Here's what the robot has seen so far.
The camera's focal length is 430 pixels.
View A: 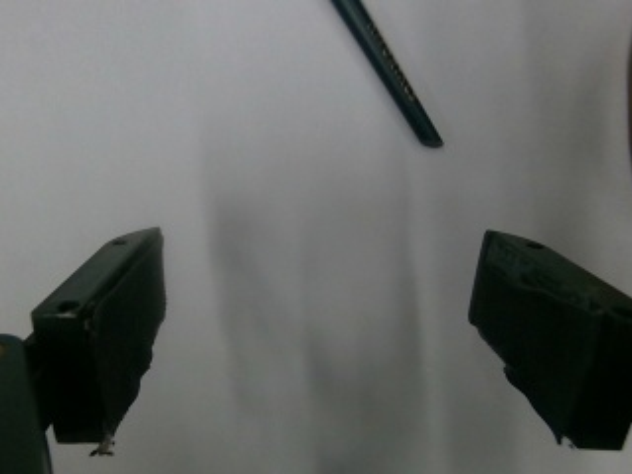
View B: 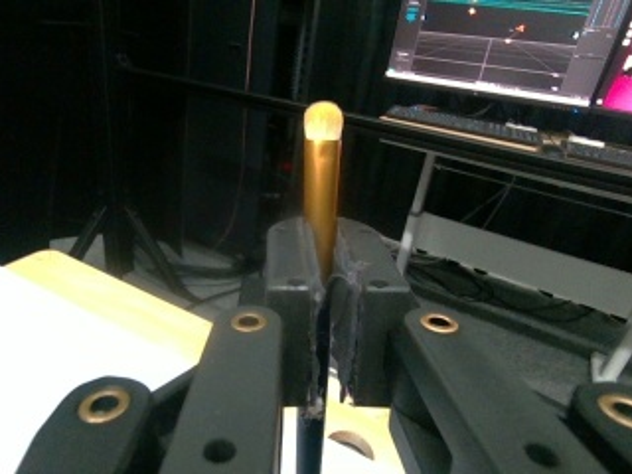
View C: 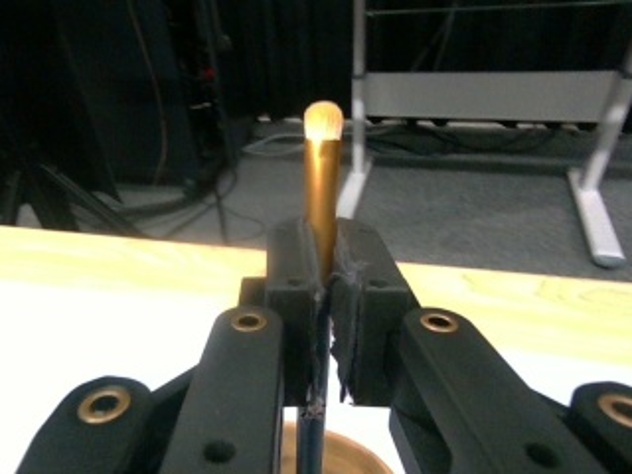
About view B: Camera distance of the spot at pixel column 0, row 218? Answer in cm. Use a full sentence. The distance between the lens and the spot at pixel column 0, row 218 is 124.0 cm.
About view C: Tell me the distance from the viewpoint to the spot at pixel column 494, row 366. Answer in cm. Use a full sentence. The spot at pixel column 494, row 366 sits 6.4 cm from the camera.
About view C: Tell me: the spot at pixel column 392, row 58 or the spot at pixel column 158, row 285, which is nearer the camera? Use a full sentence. Of the spot at pixel column 392, row 58 and the spot at pixel column 158, row 285, the lower depth value goes to the spot at pixel column 158, row 285.
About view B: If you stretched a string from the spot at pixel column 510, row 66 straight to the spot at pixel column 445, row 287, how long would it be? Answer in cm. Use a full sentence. The estimated distance from the spot at pixel column 445, row 287 to the spot at pixel column 510, row 66 is 100.3 cm.
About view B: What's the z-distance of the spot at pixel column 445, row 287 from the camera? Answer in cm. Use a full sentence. The distance between the lens and the spot at pixel column 445, row 287 is 203.9 cm.
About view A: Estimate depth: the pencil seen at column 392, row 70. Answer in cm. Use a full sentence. The pencil seen at column 392, row 70 lies at roughly 12.2 cm from the camera.
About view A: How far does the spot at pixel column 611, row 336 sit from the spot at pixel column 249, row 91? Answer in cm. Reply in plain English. Straight-line distance, the spot at pixel column 249, row 91 to the spot at pixel column 611, row 336: 10.1 cm.
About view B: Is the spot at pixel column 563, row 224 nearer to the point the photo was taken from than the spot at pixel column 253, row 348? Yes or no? no
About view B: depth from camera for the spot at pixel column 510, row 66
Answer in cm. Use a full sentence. The depth of the spot at pixel column 510, row 66 is 138.7 cm.
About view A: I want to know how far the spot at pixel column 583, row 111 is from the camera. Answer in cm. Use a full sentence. Seen from the camera, the spot at pixel column 583, row 111 lies at a depth of 13.0 cm.
